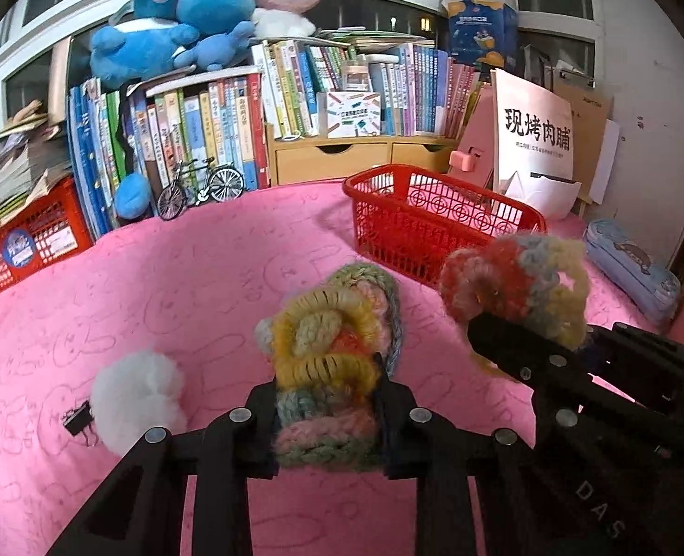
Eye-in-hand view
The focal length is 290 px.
The range from the camera to the white sign at (535,142) is 39.7cm.
The range from the camera to the white fluffy ball at (137,400) is 13.4cm.
The range from the camera to the toy bicycle at (204,192) is 44.3cm.
The range from the camera to the spot at pixel (161,387) is 14.6cm.
The range from the camera to the spot at pixel (193,112) is 40.0cm.
